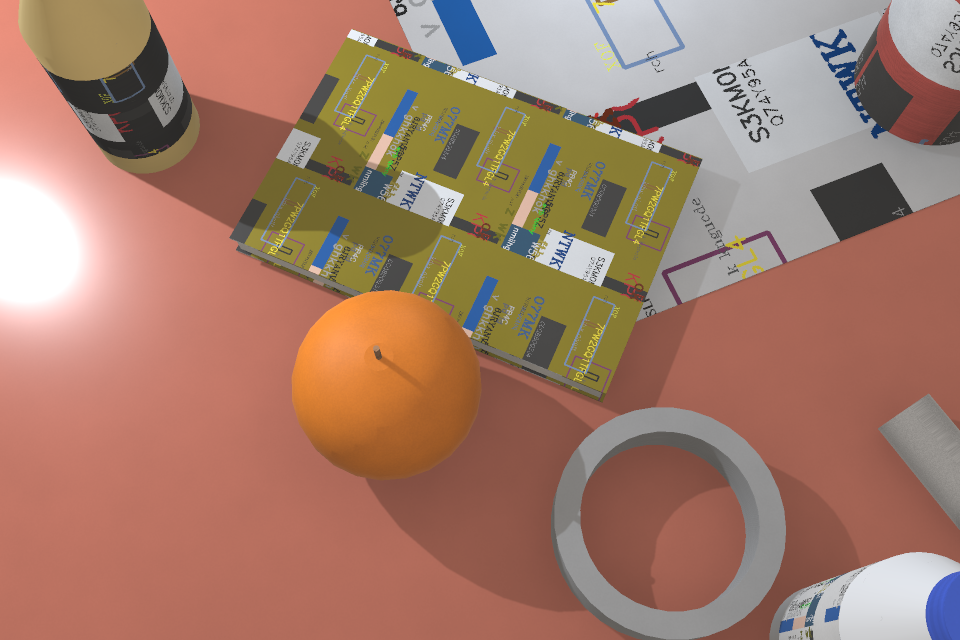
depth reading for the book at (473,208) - 48.6 cm
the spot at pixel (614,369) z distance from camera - 45.6 cm
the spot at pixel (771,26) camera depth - 54.1 cm
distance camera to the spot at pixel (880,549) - 44.2 cm
